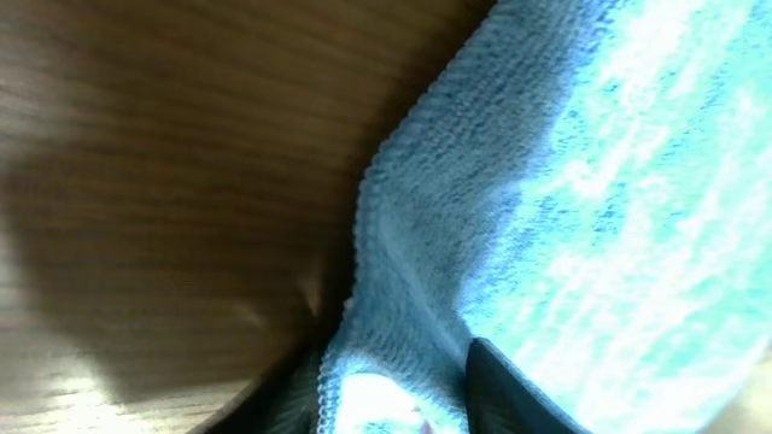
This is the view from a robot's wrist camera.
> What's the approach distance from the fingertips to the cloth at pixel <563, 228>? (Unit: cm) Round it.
about 3 centimeters
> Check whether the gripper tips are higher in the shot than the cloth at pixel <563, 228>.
no
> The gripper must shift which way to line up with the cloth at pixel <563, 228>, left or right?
right
